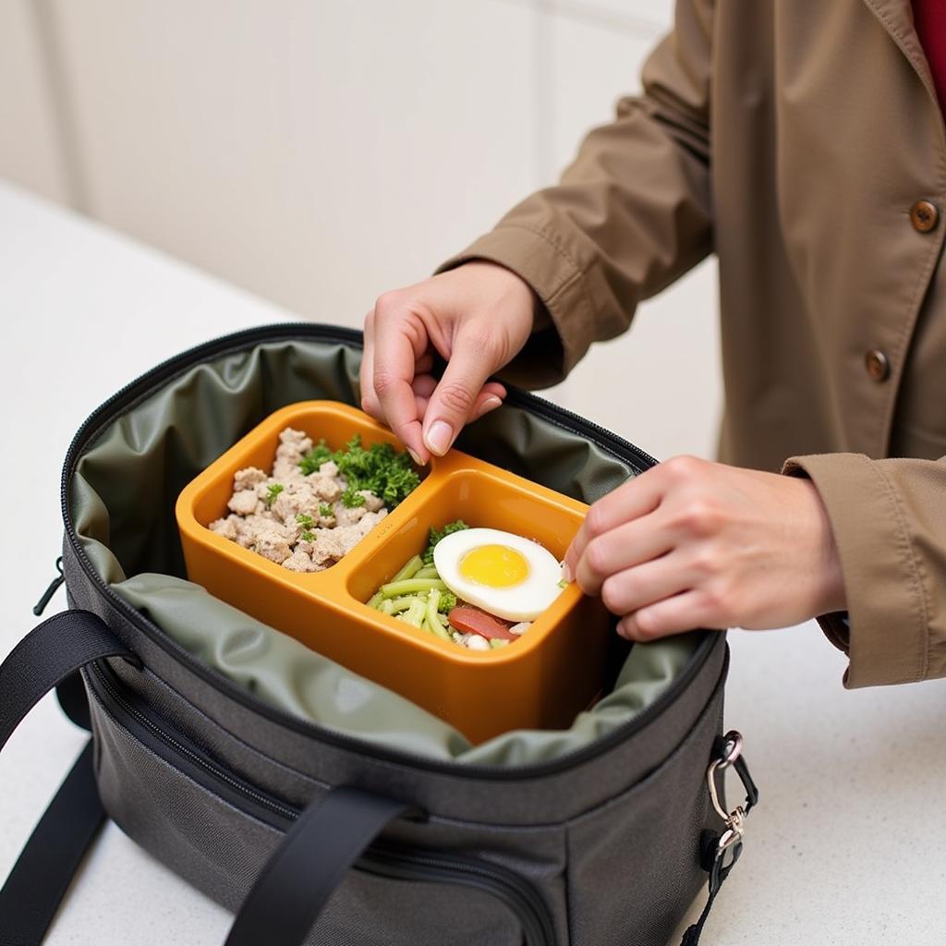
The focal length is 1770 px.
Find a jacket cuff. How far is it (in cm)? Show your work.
Location: (869, 570)
Edge pixels: (842, 454), (896, 682)
Apparent size = sqrt((896 - 842)^2 + (682 - 454)^2) = 234 px
Real size: about 10.2 cm
Distance = focal length * real size / apparent size = 1770 * 10.2 / 234 = 77.2 cm
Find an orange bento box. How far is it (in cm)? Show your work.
Location: (403, 534)
Edge pixels: (195, 480), (600, 677)
Apparent size = sqrt((600 - 195)^2 + (677 - 480)^2) = 450 px
Real size: about 21.1 cm
Distance = focal length * real size / apparent size = 1770 * 21.1 / 450 = 83.0 cm
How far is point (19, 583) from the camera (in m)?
0.996
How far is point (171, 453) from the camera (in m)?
0.916
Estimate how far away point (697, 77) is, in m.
1.040
